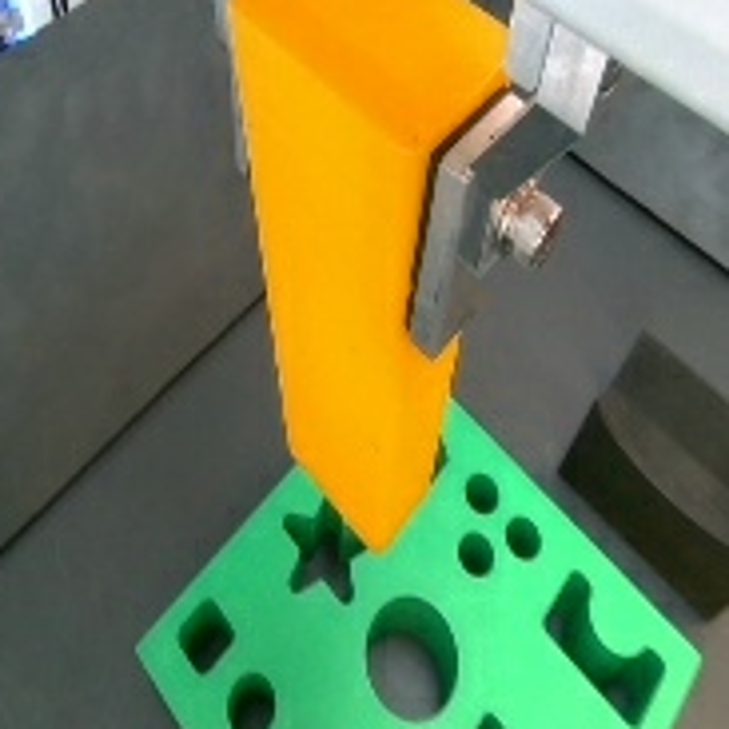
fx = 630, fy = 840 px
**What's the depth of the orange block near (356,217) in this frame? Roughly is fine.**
131 millimetres.

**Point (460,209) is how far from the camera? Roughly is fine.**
113 millimetres.

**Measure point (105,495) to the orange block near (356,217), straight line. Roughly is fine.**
362 millimetres.

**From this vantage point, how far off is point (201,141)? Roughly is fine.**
471 millimetres.

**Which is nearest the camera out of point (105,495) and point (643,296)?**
Point (105,495).

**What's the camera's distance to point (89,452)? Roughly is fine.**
434 millimetres.

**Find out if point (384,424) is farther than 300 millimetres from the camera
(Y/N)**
N.

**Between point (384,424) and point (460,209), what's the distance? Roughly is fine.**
72 millimetres.

